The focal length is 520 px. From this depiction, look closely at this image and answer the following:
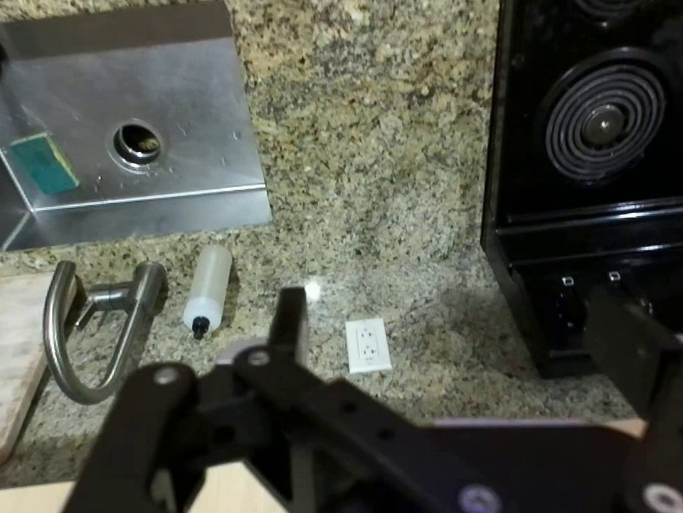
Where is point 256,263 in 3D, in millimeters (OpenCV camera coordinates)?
(-166, 13, 1025)

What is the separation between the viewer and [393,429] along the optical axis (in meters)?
0.086

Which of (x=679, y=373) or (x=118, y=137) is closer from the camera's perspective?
(x=679, y=373)

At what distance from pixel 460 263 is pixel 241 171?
1.584 feet

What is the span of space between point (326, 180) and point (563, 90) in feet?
1.351

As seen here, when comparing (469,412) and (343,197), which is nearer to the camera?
(469,412)

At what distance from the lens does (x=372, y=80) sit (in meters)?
0.828

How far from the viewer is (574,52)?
2.533 ft

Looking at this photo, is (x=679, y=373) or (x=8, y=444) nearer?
(x=679, y=373)

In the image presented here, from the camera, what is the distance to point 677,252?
2.838 ft

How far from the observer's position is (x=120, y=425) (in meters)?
0.093

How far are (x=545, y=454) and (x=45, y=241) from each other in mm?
1098

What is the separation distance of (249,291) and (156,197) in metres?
0.289

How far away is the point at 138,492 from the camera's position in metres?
0.079

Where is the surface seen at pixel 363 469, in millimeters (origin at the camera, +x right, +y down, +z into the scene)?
(3, 32, 79)

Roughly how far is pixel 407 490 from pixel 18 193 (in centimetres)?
118.0

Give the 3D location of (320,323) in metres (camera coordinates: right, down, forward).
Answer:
(-0.038, 0.123, 0.958)

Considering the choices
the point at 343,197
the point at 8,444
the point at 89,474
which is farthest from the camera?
the point at 343,197

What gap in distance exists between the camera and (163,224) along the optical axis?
3.360ft

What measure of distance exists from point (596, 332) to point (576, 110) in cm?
77.8

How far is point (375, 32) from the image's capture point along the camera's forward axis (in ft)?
2.577

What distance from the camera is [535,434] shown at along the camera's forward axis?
94 millimetres

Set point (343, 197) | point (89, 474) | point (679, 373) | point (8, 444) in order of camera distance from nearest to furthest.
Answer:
point (89, 474) < point (679, 373) < point (8, 444) < point (343, 197)
